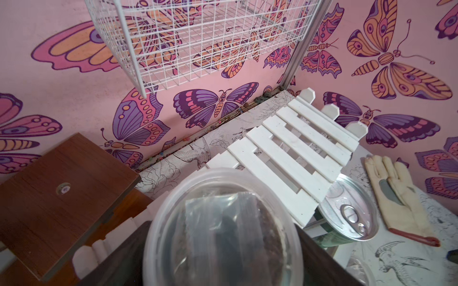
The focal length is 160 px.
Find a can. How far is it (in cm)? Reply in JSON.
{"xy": [344, 222], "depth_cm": 17.8}
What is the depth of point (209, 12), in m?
0.338
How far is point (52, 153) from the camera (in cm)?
26.5
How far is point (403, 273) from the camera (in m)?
0.382
